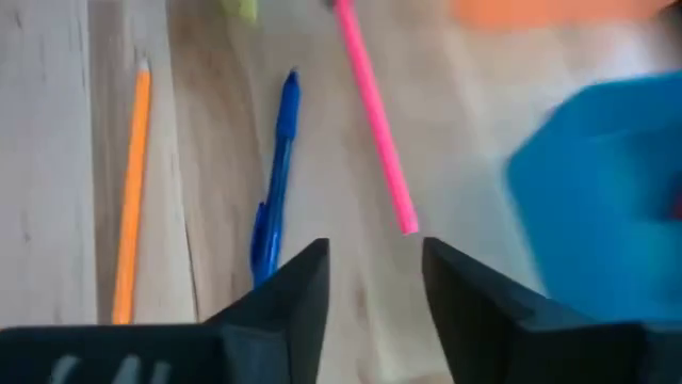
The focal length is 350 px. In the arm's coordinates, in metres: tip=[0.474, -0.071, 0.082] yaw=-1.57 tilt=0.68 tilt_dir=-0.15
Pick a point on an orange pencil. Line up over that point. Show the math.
Orange pencil: pixel (131, 203)
Where the gripper would land: (348, 273)
Gap right in the image ~ -0.114 m
Gap up in the image ~ 0.033 m
Image right, in the arm's axes = (cos(yaw), sin(yaw)) = (cos(-1.57), sin(-1.57)) = (0.001, -1.000)
Image up, in the arm's axes = (-sin(yaw), cos(yaw)) = (1.000, 0.001)
Move = gap right * image right + gap up * image up = -0.114 * (0.001, -1.000) + 0.033 * (1.000, 0.001) = (0.033, 0.114) m
New position = tip + move = (0.474, -0.071) + (0.033, 0.114) = (0.507, 0.043) m
Length of the move = sqrt(0.033**2 + 0.114**2) = 0.119 m
Lined up before moving (within 0.02 m)? 0.119 >= 0.02, so no
